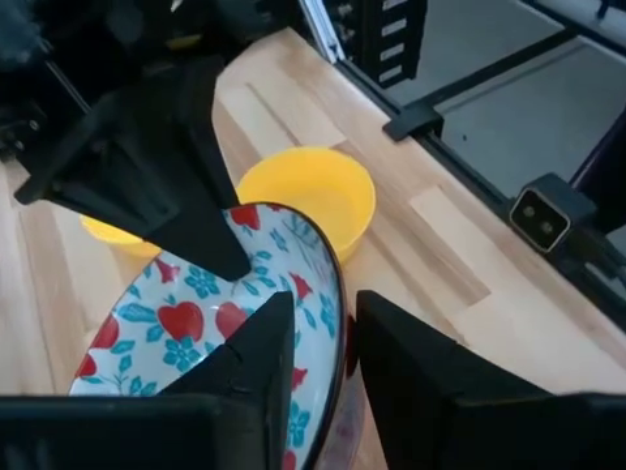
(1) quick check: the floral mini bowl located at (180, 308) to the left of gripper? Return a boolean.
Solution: True
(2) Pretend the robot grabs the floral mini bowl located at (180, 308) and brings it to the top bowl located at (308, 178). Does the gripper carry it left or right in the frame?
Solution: right
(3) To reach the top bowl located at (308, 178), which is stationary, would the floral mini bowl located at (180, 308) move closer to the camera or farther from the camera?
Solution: farther
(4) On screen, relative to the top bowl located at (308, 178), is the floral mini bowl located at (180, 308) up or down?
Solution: down
